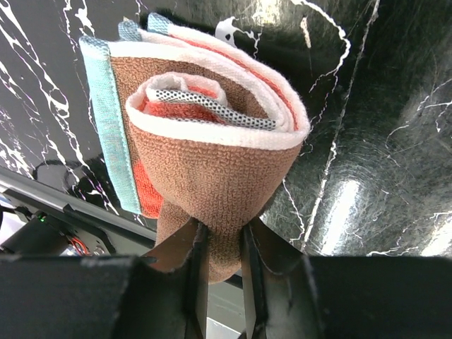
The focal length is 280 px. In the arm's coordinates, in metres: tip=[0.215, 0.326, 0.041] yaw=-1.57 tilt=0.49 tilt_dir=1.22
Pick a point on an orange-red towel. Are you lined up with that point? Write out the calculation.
Orange-red towel: at (212, 155)
Going straight down, the gripper lands at: (249, 173)
Error right in the image: about 0.008 m, ignoring height (the point only appears left of the landing spot because of the viewpoint)
Error up in the image: about 0.055 m
Image right, in the arm's axes = (cos(yaw), sin(yaw)) = (cos(-1.57), sin(-1.57)) = (0.001, -1.000)
Image up, in the arm's axes = (-sin(yaw), cos(yaw)) = (1.000, 0.001)
Move = error right * image right + error up * image up = 0.008 * (0.001, -1.000) + 0.055 * (1.000, 0.001) = (0.055, -0.008) m
New position = tip + move = (0.215, 0.326) + (0.055, -0.008) = (0.270, 0.318) m
Distance to move = sqrt(0.055^2 + (-0.008)^2) = 0.056 m
Lined up (within 0.02 m)? 0.056 >= 0.02, so no
